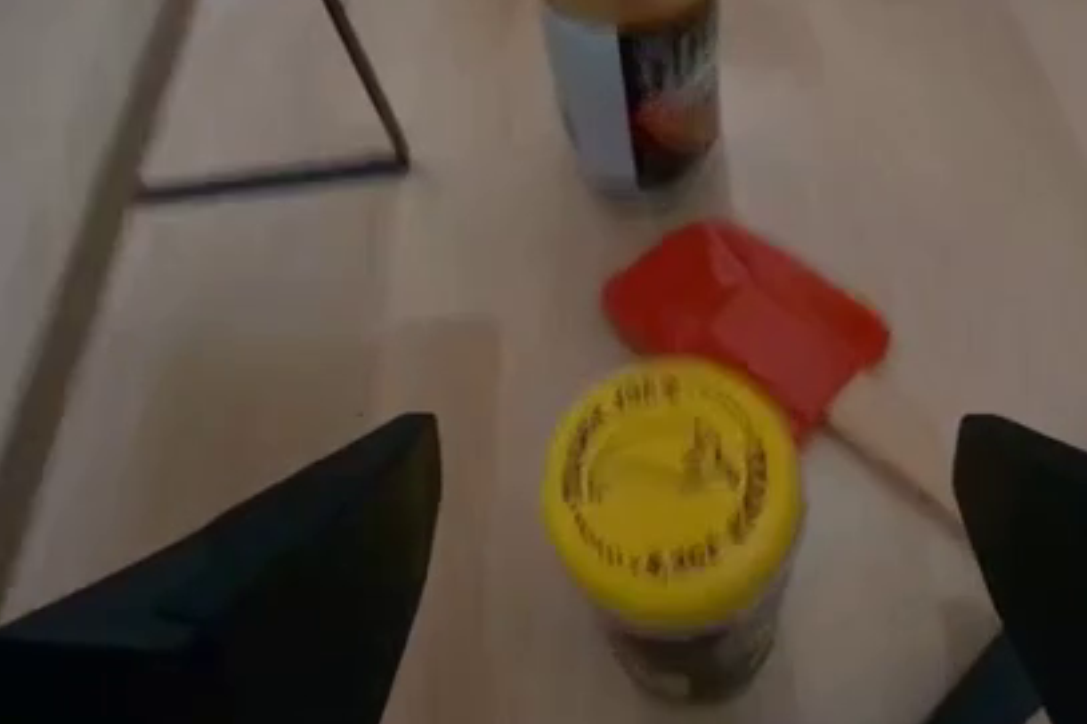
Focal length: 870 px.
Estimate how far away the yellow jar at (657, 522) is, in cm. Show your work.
Real span ≈ 4.4 cm
Edge pixels: (544, 496), (791, 554)
Span in the image = sqrt((791 - 544)^2 + (554 - 496)^2) = 254 px
Depth = focal length * real span / span in the image = 870 * 4.4 / 254 = 15.1 cm
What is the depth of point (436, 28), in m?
0.400
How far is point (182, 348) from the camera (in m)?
0.317
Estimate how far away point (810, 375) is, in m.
0.277
